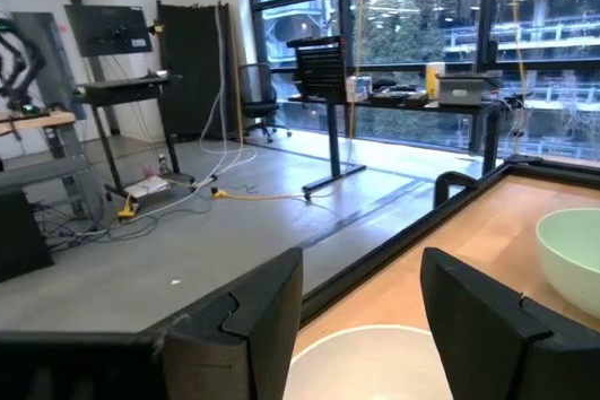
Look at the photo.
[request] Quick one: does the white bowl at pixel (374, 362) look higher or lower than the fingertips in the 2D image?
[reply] In the 2D image, the white bowl at pixel (374, 362) appears lower than the fingertips.
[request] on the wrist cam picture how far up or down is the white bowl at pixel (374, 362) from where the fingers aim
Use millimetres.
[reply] I'd say 148 mm down.
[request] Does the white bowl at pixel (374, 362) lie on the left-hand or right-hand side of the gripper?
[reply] Easy: right.
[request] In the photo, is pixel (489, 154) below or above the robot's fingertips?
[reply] Pixel (489, 154) appears above the robot's fingertips in the photo.
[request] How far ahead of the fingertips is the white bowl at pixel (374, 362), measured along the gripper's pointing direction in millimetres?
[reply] 116 mm from the fingertips.
